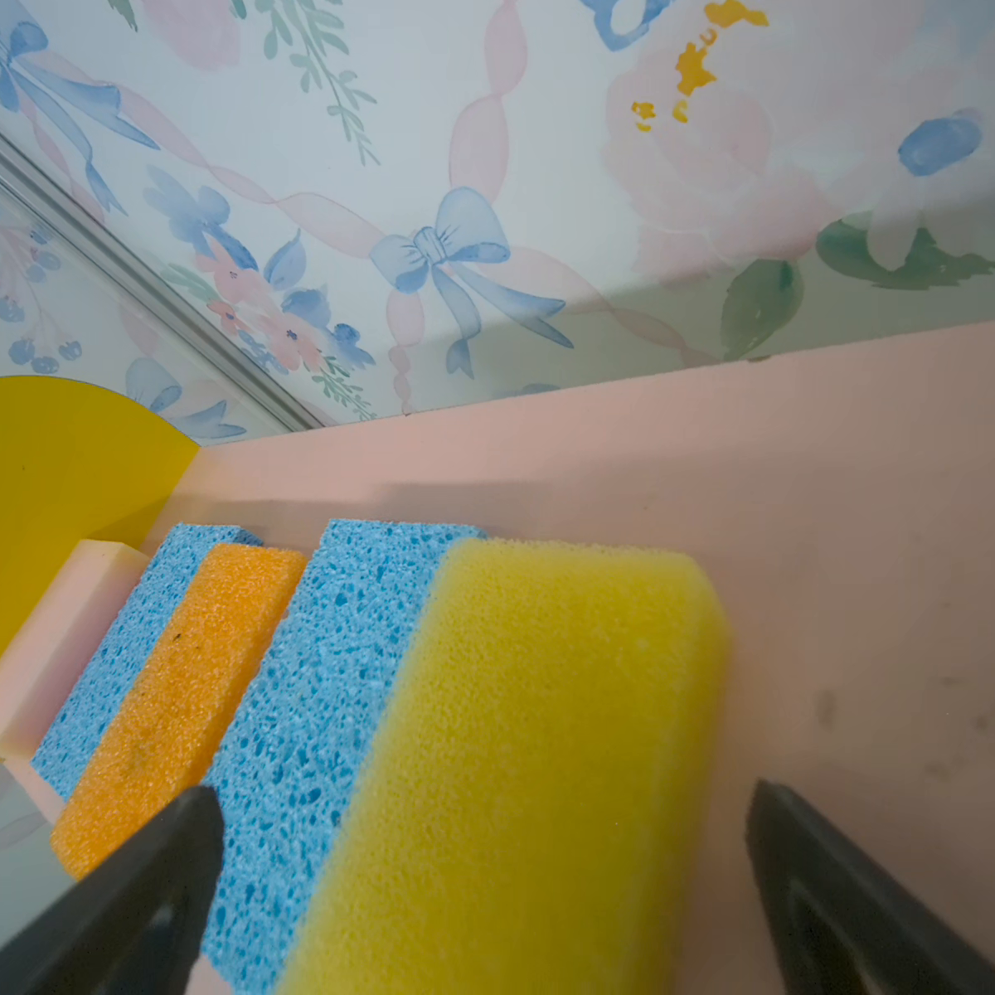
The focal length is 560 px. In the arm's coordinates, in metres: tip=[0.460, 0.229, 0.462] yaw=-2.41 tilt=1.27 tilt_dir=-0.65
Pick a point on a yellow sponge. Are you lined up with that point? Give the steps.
Yellow sponge: at (512, 851)
Where the gripper would land, going straight down: (509, 830)
Offset right in the image ≈ 0.000 m
Offset up in the image ≈ -0.004 m
Image right, in the arm's axes = (cos(yaw), sin(yaw)) = (cos(-2.41), sin(-2.41)) = (-0.744, -0.668)
Image up, in the arm's axes = (-sin(yaw), cos(yaw)) = (0.668, -0.744)
Move = offset right × image right + offset up × image up = 0.000 × (-0.744, -0.668) + (-0.004) × (0.668, -0.744) = (-0.003, 0.003) m
Target = tip + move = (0.460, 0.229) + (-0.003, 0.003) = (0.457, 0.232) m
Length of the move = √((-0.003)² + 0.003²) = 0.004 m
Lined up (within 0.02 m)? 0.004 < 0.02, so yes
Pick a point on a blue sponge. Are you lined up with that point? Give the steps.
Blue sponge: at (114, 668)
Where the gripper would land, going straight down: (509, 830)
Offset right in the image ≈ -0.213 m
Offset up in the image ≈ 0.094 m
Image right, in the arm's axes = (cos(yaw), sin(yaw)) = (cos(-2.41), sin(-2.41)) = (-0.744, -0.668)
Image up, in the arm's axes = (-sin(yaw), cos(yaw)) = (0.668, -0.744)
Move = offset right × image right + offset up × image up = -0.213 × (-0.744, -0.668) + 0.094 × (0.668, -0.744) = (0.221, 0.072) m
Target = tip + move = (0.460, 0.229) + (0.221, 0.072) = (0.681, 0.301) m
Length of the move = √(0.221² + 0.072²) = 0.232 m
Lined up (within 0.02 m)? 0.232 ≥ 0.02, so no
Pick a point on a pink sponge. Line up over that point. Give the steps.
Pink sponge: at (9, 713)
Where the gripper would land, going straight down: (509, 830)
Offset right in the image ≈ -0.266 m
Offset up in the image ≈ 0.083 m
Image right, in the arm's axes = (cos(yaw), sin(yaw)) = (cos(-2.41), sin(-2.41)) = (-0.744, -0.668)
Image up, in the arm's axes = (-sin(yaw), cos(yaw)) = (0.668, -0.744)
Move = offset right × image right + offset up × image up = -0.266 × (-0.744, -0.668) + 0.083 × (0.668, -0.744) = (0.253, 0.116) m
Target = tip + move = (0.460, 0.229) + (0.253, 0.116) = (0.713, 0.345) m
Length of the move = √(0.253² + 0.116²) = 0.278 m
Lined up to begin with (within 0.02 m)? 0.278 ≥ 0.02, so no
